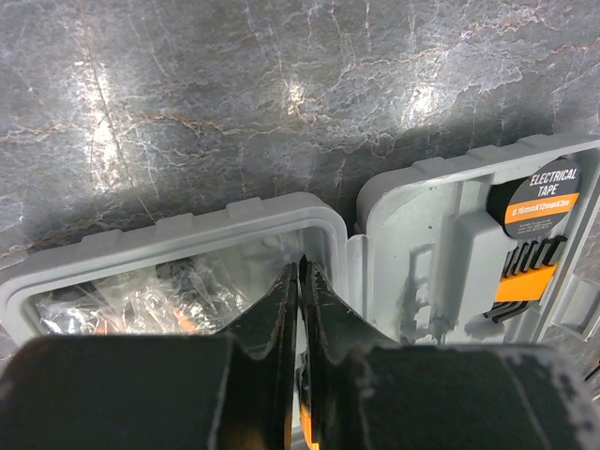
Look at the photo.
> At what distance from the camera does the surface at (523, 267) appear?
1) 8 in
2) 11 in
1) 8 in
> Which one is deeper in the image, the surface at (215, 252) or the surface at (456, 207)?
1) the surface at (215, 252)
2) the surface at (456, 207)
2) the surface at (456, 207)
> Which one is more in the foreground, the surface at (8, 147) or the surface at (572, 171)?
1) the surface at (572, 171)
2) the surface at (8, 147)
2) the surface at (8, 147)
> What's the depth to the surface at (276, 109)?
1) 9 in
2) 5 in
2) 5 in
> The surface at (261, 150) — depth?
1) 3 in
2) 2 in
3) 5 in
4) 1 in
3) 5 in
